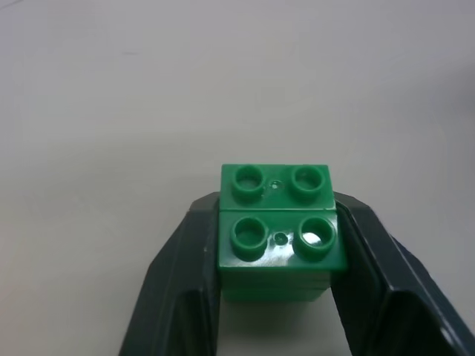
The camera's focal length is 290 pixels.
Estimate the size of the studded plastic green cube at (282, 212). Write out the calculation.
True size: about 4.1 cm
Edge pixels: (282, 165), (282, 300)
Size in the image = 300 - 165 = 135 px
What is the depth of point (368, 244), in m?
0.065
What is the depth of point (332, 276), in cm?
7.3
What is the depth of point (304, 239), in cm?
7.4
